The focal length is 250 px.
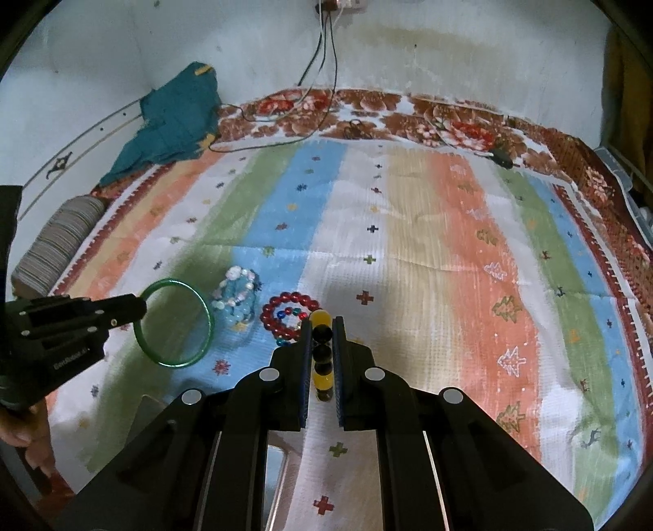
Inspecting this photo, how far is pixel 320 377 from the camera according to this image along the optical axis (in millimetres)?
122

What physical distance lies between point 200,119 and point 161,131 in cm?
14.7

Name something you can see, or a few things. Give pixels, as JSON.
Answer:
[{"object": "bangle", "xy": [210, 322]}]

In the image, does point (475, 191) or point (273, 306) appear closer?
point (273, 306)

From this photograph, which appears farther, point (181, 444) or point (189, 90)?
point (189, 90)

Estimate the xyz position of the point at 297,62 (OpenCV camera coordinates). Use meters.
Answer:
(-0.105, -0.761, 0.701)

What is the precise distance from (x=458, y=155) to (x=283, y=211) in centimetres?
47.3

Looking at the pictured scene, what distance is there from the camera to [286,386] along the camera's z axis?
0.249 feet

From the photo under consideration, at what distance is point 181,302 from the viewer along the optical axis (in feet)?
1.001

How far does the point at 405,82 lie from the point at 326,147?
1.534 feet

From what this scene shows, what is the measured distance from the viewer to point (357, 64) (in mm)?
672

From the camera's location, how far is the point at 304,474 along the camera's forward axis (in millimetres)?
169

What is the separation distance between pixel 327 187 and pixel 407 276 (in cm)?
24.3

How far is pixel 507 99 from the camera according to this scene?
586 mm

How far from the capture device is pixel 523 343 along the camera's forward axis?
229 mm

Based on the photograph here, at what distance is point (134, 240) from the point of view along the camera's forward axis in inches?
16.03

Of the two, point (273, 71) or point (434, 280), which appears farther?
point (273, 71)

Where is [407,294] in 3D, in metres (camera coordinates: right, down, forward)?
(0.098, 0.033, 0.291)
